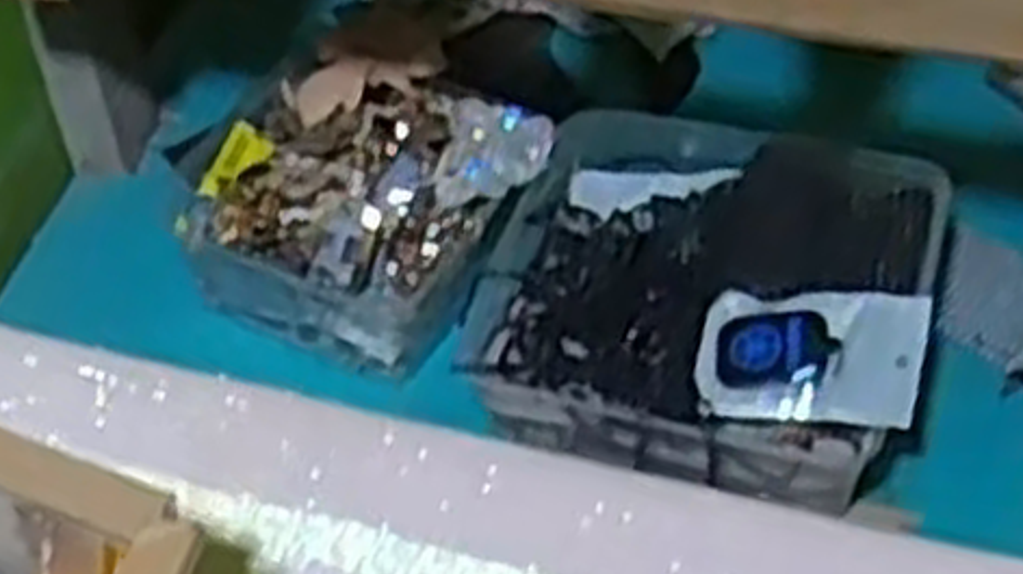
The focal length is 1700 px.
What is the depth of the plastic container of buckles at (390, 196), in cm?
89.7
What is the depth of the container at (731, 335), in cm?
81.7
